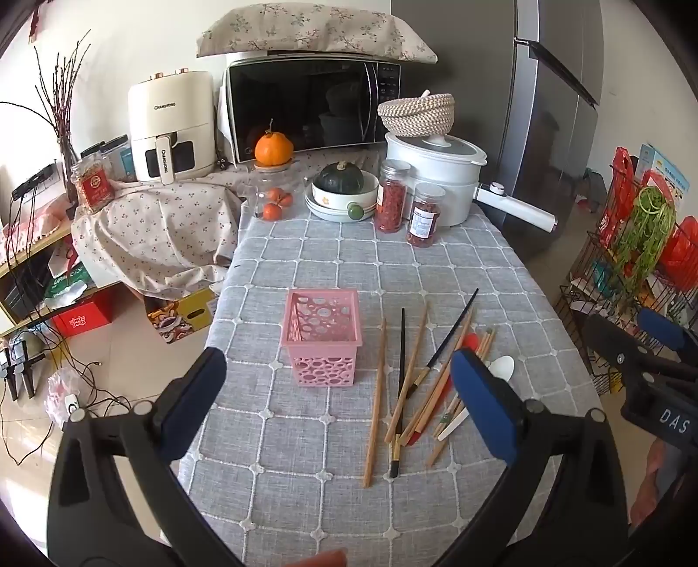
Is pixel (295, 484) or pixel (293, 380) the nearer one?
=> pixel (295, 484)
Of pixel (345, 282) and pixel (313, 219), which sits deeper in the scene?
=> pixel (313, 219)
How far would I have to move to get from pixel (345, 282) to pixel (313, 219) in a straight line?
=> 20.7 cm
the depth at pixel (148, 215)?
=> 52.5 cm
